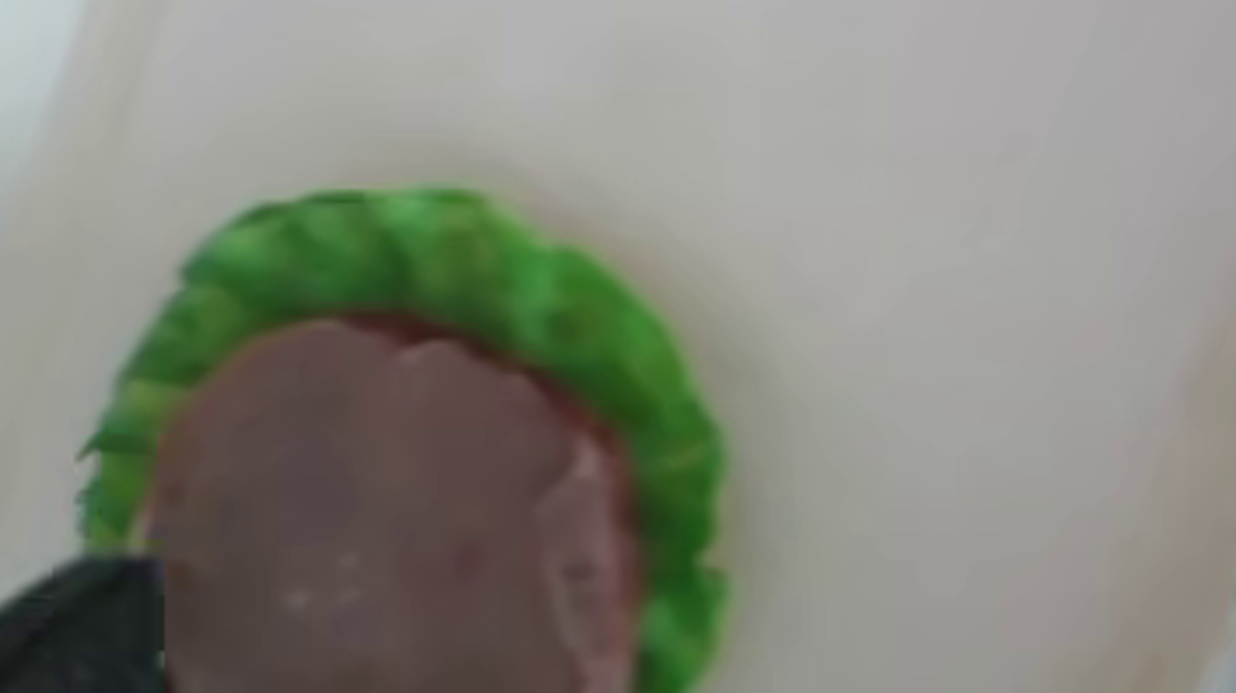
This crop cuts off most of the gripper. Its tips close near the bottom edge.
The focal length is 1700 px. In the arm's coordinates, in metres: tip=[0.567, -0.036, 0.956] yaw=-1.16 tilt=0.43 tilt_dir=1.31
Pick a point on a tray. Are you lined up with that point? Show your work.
Tray: pixel (1006, 232)
Where the gripper would land: (1069, 365)
Error right in the image ≈ -0.011 m
Error up in the image ≈ 0.021 m
Image right, in the arm's axes = (cos(yaw), sin(yaw)) = (cos(-1.16), sin(-1.16)) = (0.399, -0.917)
Image up, in the arm's axes = (-sin(yaw), cos(yaw)) = (0.917, 0.399)
Move = error right · image right + error up · image up = -0.011 · (0.399, -0.917) + 0.021 · (0.917, 0.399) = (0.015, 0.018) m
New position = tip + move = (0.567, -0.036) + (0.015, 0.018) = (0.582, -0.018) m
Length of the move = √(0.015² + 0.018²) = 0.023 m
Lined up (within 0.02 m)? 0.023 ≥ 0.02, so no
